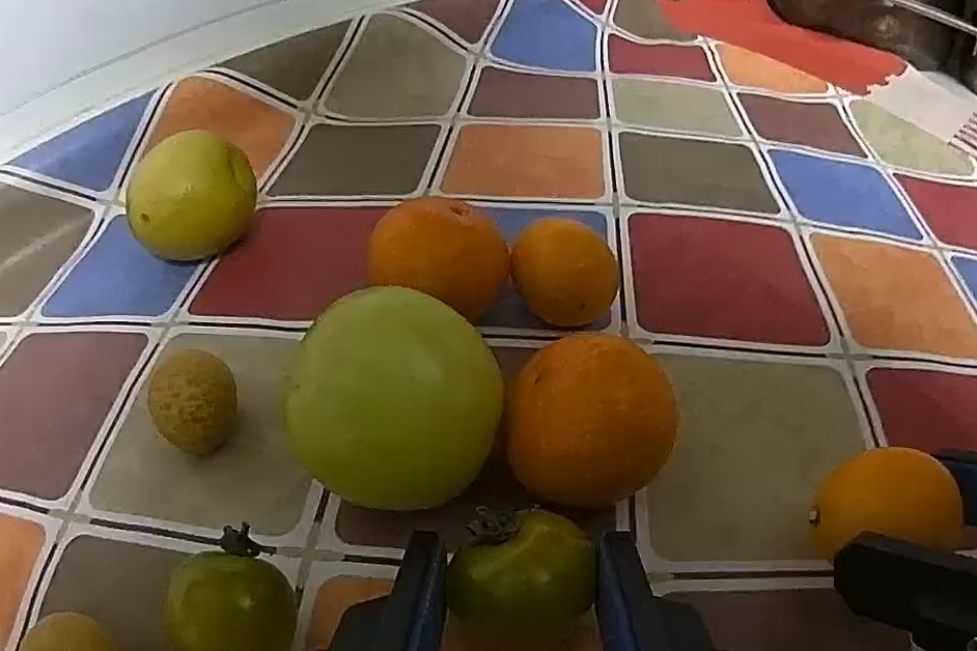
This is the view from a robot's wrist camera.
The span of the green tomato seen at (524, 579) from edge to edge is 2.5 cm.
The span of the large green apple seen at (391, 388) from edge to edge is 4.4 cm.
